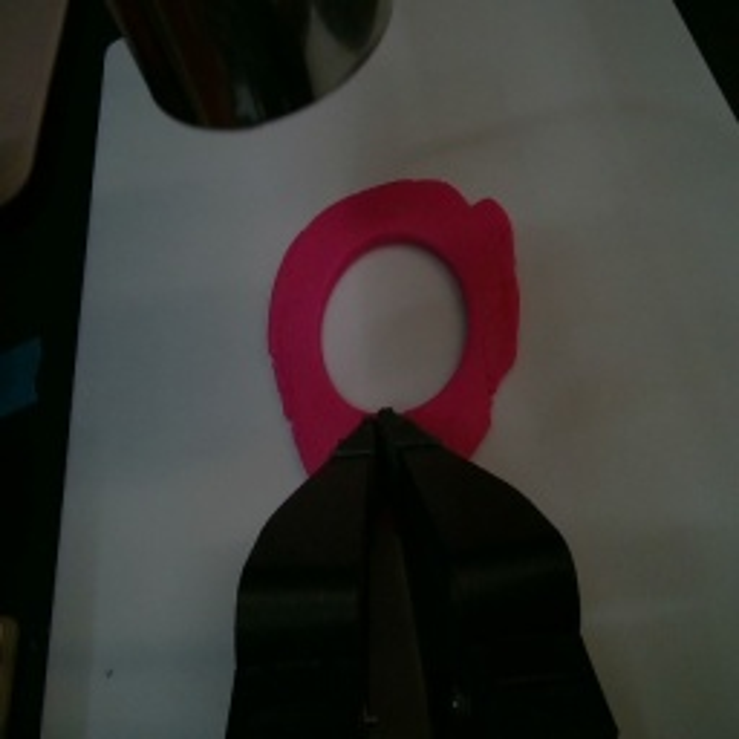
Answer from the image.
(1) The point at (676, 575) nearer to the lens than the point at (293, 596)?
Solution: no
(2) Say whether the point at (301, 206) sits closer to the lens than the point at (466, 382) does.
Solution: no
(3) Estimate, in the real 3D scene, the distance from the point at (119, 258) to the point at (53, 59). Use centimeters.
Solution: 10.7
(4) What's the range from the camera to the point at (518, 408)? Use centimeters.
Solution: 14.3
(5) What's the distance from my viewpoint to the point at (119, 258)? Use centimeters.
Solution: 18.9
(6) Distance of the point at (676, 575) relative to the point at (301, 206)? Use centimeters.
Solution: 15.6
